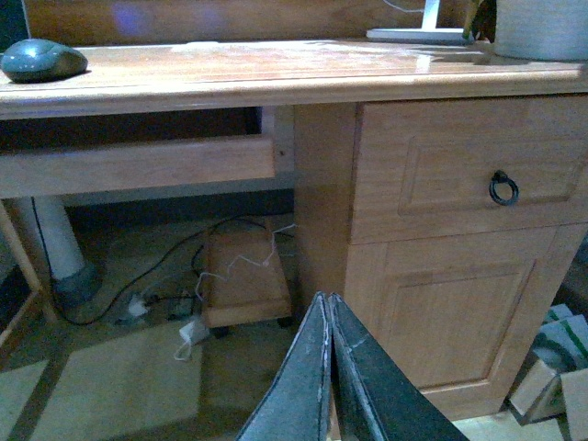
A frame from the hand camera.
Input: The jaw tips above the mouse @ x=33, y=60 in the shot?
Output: No
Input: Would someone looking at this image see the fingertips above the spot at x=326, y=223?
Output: No
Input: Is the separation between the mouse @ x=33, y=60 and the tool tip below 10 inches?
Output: No
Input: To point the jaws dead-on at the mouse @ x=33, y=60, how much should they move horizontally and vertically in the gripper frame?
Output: Left by 10.7 inches / up by 1.2 inches
